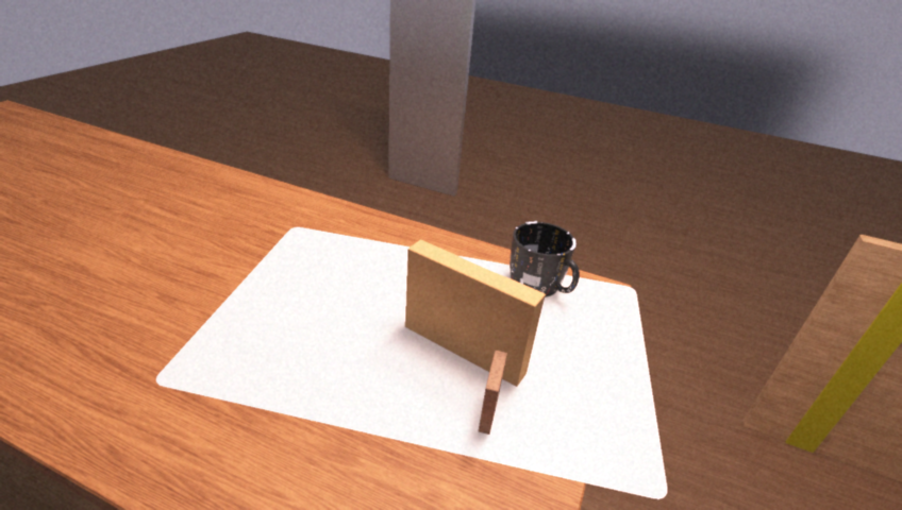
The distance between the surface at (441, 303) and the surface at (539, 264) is 7 inches.
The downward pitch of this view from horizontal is 35 degrees.
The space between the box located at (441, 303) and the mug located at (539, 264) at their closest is 5 inches.
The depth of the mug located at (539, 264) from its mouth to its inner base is 3 inches.
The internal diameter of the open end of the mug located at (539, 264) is 3 inches.
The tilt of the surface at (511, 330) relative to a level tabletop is 90 degrees.
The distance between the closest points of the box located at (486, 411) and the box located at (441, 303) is 1 inch.
